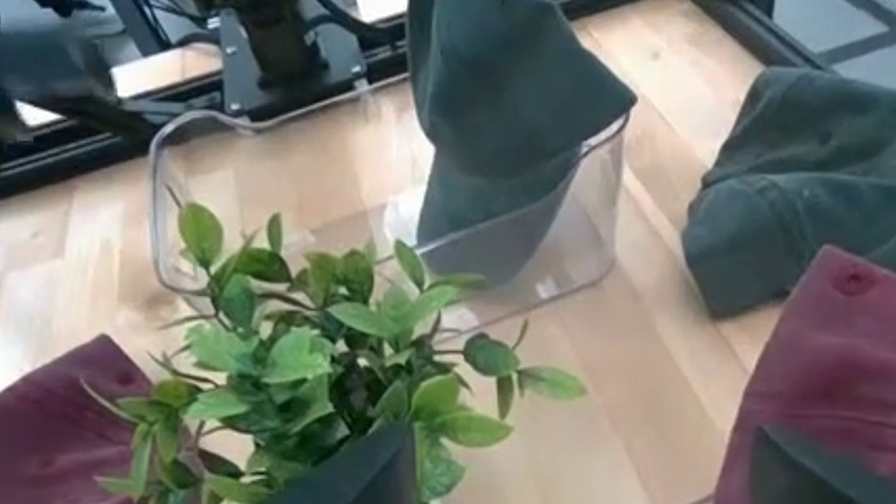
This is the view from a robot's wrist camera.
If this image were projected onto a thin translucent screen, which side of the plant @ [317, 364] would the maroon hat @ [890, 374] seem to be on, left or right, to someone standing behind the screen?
Left
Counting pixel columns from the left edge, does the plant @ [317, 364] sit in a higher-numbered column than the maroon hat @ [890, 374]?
No
